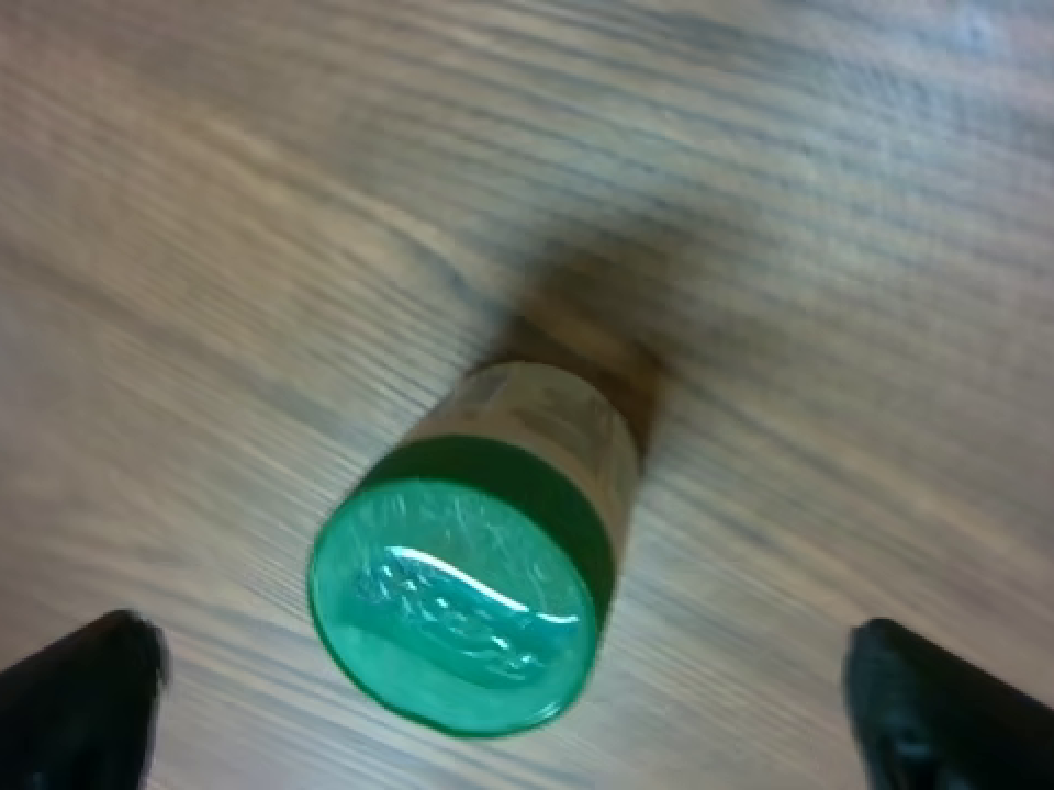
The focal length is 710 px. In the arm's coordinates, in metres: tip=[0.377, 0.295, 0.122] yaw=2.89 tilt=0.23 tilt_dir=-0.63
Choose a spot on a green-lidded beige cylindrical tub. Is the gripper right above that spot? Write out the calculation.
Green-lidded beige cylindrical tub: pixel (468, 547)
Going straight down, the gripper lands at: (613, 370)
Gap right in the image ≈ -0.019 m
Gap up in the image ≈ -0.013 m
Image right, in the arm's axes = (cos(yaw), sin(yaw)) = (cos(2.89), sin(2.89)) = (-0.969, 0.249)
Image up, in the arm's axes = (-sin(yaw), cos(yaw)) = (-0.249, -0.969)
Move = gap right * image right + gap up * image up = -0.019 * (-0.969, 0.249) + (-0.013) * (-0.249, -0.969) = (0.022, 0.008) m
Goal = tip + move = (0.377, 0.295) + (0.022, 0.008) = (0.399, 0.303) m
Length of the move = sqrt(0.022^2 + 0.008^2) = 0.023 m
Lined up (within 0.02 m)? 0.023 >= 0.02, so no
